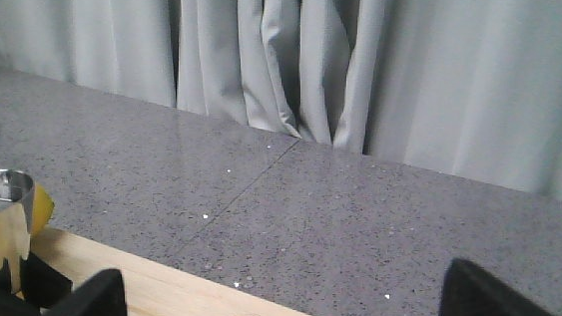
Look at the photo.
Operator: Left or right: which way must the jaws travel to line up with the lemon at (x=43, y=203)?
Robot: Left!
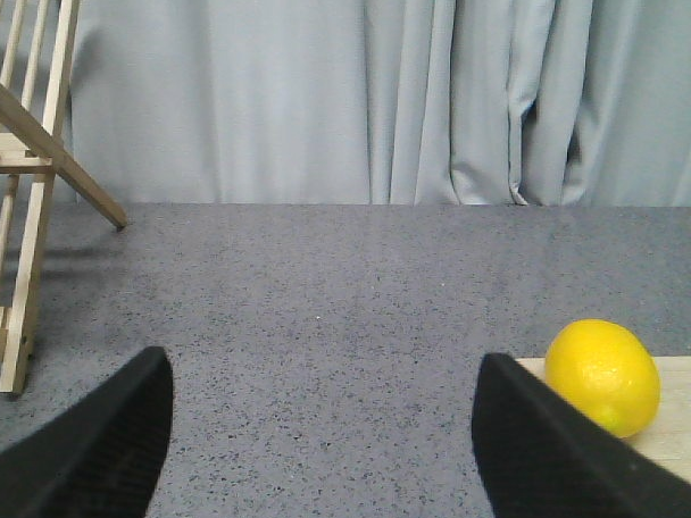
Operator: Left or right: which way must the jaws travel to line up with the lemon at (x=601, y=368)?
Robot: Right!
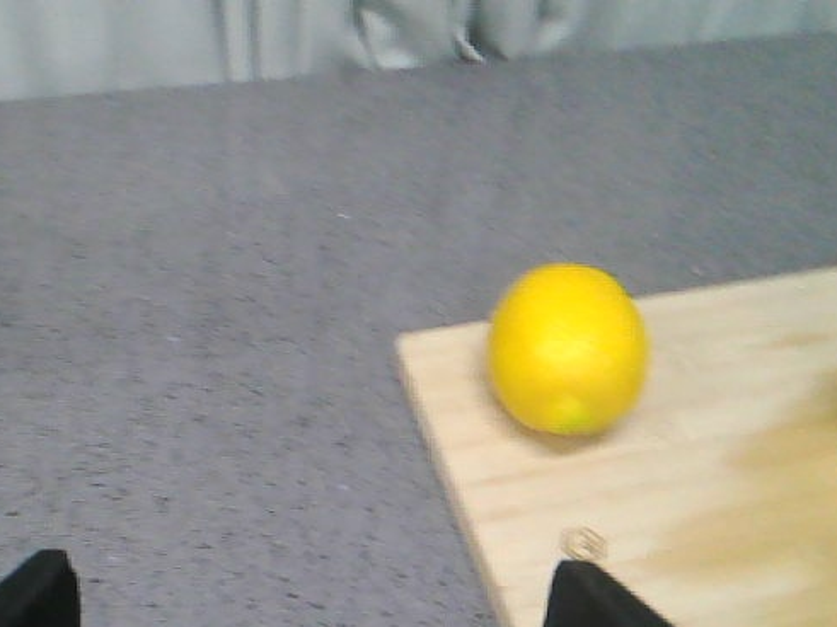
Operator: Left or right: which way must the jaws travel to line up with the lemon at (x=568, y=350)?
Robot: Right!
